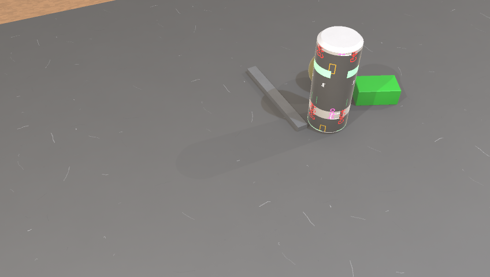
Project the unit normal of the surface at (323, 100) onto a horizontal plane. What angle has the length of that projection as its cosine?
0°
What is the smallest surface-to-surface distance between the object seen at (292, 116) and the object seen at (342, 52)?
0.5 centimeters
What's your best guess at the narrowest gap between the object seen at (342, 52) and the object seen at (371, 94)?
2.8 centimeters
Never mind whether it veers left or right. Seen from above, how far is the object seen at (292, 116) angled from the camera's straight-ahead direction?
26°
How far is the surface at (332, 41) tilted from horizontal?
0°
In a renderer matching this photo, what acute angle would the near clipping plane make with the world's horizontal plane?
44°
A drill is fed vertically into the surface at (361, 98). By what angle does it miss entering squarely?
90°
